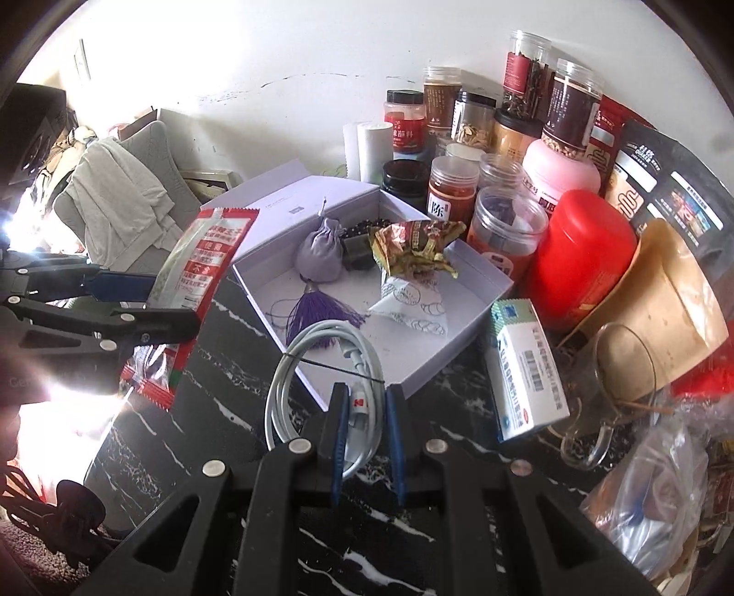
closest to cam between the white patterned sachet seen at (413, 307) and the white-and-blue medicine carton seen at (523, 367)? white-and-blue medicine carton
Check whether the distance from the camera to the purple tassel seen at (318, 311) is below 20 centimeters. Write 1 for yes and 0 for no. 0
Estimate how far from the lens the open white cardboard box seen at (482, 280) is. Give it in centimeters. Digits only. 30.2
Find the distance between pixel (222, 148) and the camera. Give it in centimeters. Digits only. 66.9
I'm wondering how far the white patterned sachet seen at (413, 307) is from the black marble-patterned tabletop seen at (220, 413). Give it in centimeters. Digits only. 23.1
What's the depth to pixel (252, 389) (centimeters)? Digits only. 27.4
